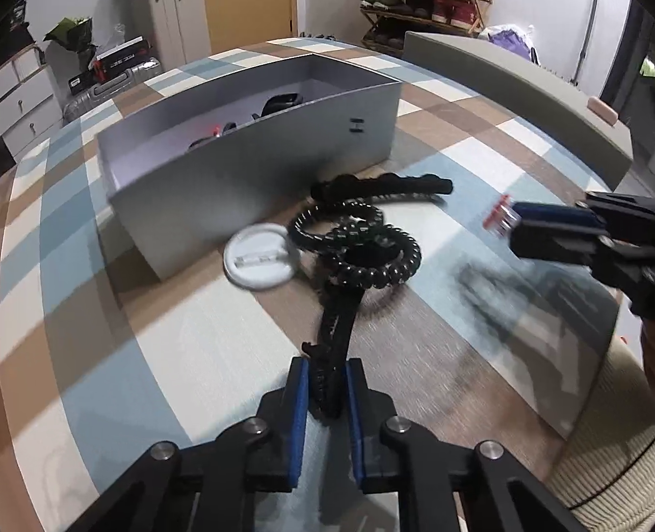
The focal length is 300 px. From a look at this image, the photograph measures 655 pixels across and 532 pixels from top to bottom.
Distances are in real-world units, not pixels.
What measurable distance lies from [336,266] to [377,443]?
0.273ft

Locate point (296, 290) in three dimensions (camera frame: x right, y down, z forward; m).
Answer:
(-0.016, 0.012, 0.149)

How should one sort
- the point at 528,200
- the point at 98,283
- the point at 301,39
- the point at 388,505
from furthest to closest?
the point at 301,39, the point at 528,200, the point at 98,283, the point at 388,505

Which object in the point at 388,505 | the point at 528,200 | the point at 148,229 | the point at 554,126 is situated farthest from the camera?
the point at 554,126

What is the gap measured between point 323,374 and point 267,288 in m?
0.054

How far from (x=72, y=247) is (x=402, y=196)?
24.4 cm

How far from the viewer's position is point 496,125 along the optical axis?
28.6 centimetres

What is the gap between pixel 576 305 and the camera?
5.82 inches

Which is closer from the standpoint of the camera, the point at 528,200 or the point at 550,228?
the point at 550,228

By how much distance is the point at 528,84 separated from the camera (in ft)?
1.000

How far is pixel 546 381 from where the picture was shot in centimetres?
12.0

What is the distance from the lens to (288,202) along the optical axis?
18.0 centimetres

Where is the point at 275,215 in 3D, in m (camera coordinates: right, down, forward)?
(-0.031, -0.030, 0.178)

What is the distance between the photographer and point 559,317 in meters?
0.142

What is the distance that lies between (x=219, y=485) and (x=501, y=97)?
0.514m

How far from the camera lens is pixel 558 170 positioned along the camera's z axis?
0.246 meters

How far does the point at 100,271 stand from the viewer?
0.154 m

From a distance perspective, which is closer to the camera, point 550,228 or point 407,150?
point 550,228

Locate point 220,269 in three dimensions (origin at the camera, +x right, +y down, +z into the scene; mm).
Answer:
(-58, 1, 156)

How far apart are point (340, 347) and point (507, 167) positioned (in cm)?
23.0

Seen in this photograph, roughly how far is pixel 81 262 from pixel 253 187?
13.7 centimetres

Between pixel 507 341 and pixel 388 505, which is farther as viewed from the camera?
pixel 507 341

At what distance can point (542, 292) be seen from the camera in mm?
153
